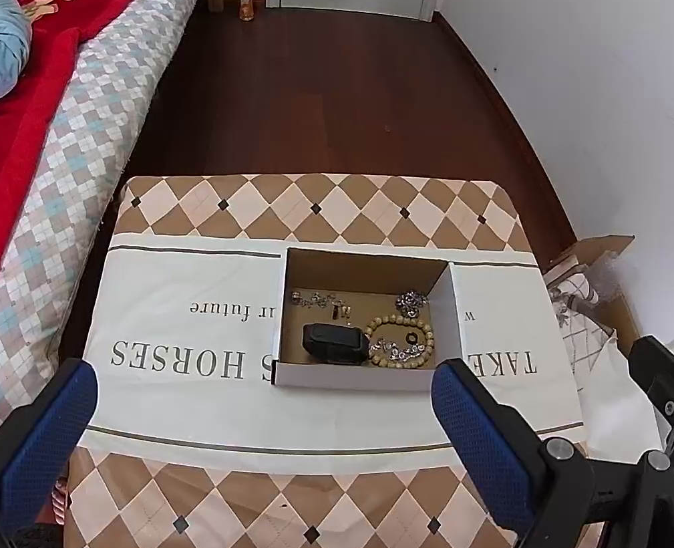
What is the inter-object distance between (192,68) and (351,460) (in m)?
1.585

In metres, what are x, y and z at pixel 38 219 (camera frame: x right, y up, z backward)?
(-0.389, 0.067, -0.431)

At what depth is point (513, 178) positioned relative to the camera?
133.4 centimetres

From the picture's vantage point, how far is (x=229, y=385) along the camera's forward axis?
391 mm

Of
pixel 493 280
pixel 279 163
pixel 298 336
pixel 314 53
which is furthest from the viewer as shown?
pixel 314 53

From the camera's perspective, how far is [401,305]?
1.513 feet

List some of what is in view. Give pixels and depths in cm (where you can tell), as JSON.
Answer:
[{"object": "cloth-covered worktop", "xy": [193, 390], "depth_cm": 38.1}, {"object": "open cardboard box", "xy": [363, 317], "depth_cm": 45.6}, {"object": "wooden bead bracelet", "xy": [400, 340]}, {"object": "black case", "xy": [334, 343], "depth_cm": 37.9}]

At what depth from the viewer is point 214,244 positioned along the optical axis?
1.564 feet

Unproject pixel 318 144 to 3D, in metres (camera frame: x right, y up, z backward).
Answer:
(-0.051, 0.411, -1.267)

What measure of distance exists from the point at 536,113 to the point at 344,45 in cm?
93.7

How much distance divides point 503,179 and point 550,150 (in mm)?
203

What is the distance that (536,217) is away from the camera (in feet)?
4.080

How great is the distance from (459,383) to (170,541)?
1.123 ft

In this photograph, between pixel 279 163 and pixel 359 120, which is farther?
pixel 359 120

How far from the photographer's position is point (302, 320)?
0.442m

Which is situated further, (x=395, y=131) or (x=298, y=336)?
(x=395, y=131)

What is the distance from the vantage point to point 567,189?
44.90 inches

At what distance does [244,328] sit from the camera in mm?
426
